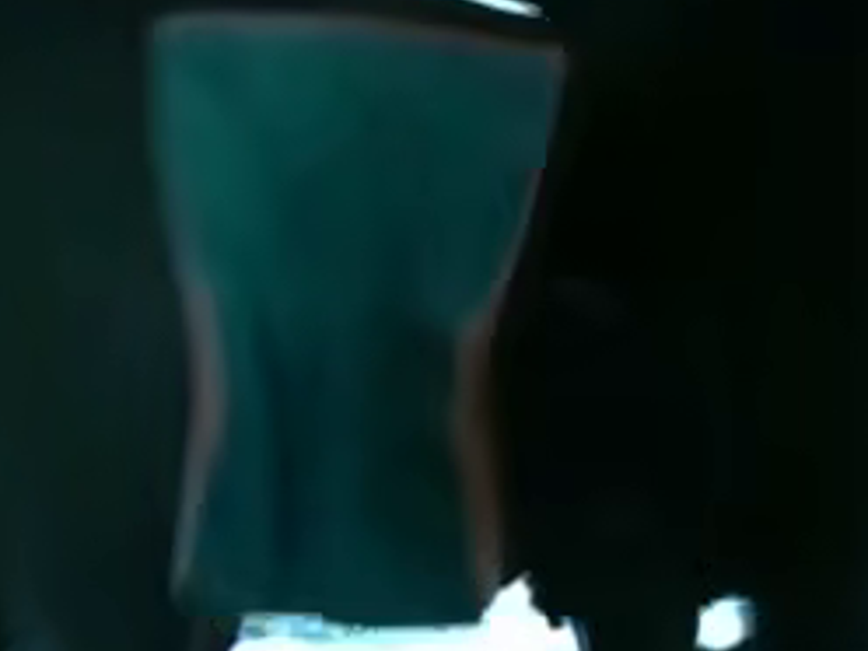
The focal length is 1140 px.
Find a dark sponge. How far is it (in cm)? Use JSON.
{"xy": [341, 358], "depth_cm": 18.4}
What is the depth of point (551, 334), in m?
0.180
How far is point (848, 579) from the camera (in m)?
0.190
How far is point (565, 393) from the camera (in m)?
0.184
